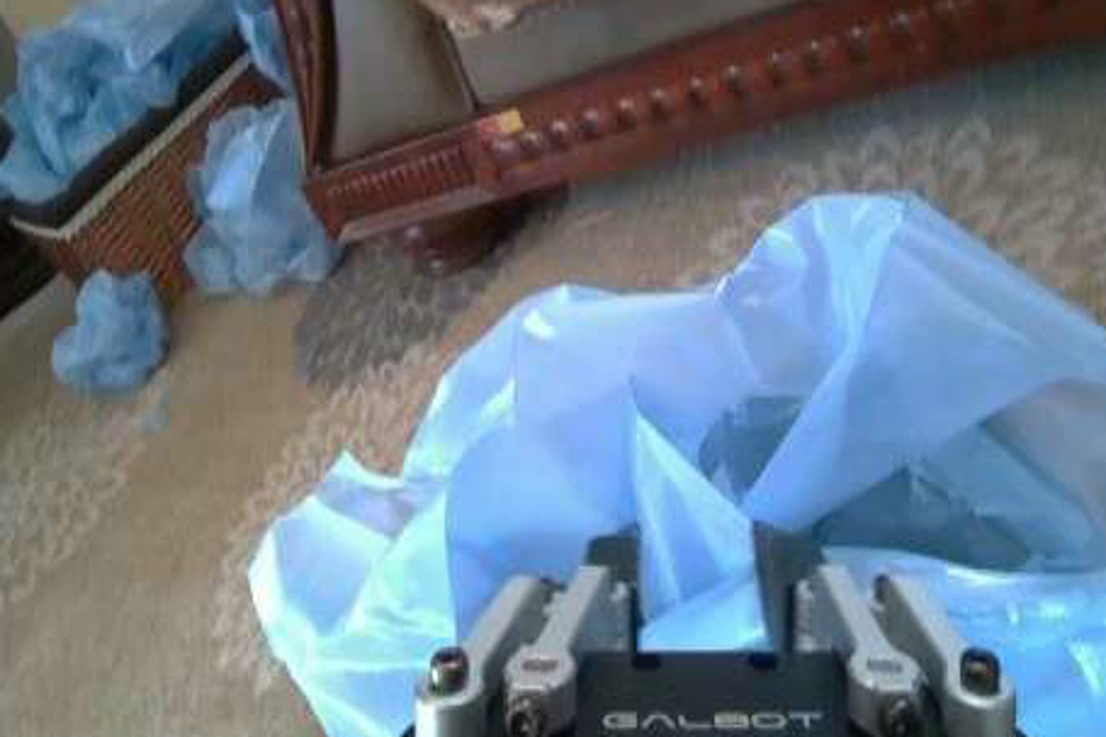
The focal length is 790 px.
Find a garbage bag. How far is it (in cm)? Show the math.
Pixel: (115, 346)
Opposite edges: (64, 332), (166, 332)
Apparent size = 166 - 64 = 102 px
Actual size ≈ 14.7 cm
Depth = focal length × actual size / apparent size = 790 × 14.7 / 102 = 113.9 cm
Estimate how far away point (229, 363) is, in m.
1.138
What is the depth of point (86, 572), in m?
0.965
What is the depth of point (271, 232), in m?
1.120
